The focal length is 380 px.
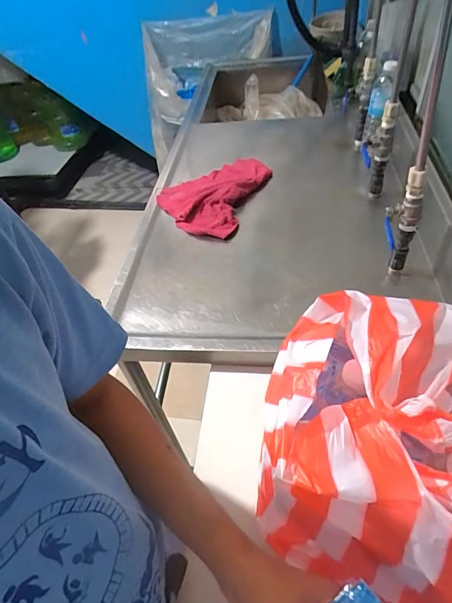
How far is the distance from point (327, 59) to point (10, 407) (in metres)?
1.30

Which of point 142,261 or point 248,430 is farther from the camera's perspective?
point 142,261

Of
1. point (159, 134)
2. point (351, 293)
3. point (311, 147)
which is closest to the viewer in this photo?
point (351, 293)

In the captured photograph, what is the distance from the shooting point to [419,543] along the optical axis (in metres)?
0.29

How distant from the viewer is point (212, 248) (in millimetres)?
819

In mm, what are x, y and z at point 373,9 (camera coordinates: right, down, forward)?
(363, -720, 948)

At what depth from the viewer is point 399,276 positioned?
697mm

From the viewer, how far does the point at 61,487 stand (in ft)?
0.80

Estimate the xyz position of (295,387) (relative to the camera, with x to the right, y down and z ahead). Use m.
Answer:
(0.064, 0.080, 0.358)

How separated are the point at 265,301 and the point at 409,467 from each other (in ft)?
1.36

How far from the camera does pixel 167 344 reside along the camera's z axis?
64.5cm

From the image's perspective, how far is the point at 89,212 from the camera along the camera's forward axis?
227.2 cm

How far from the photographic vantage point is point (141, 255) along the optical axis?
0.82 metres

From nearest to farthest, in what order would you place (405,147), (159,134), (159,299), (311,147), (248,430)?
(248,430) → (159,299) → (405,147) → (311,147) → (159,134)

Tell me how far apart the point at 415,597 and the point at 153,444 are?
0.27 metres

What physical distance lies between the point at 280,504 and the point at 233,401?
238mm

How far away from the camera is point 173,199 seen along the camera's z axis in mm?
943

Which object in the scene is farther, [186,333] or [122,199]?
[122,199]

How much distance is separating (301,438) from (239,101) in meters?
1.41

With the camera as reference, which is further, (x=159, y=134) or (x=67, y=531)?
(x=159, y=134)

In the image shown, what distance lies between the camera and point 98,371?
0.38m

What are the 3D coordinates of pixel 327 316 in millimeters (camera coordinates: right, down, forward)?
(111, 16, 419)

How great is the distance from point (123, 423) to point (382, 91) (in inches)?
33.60
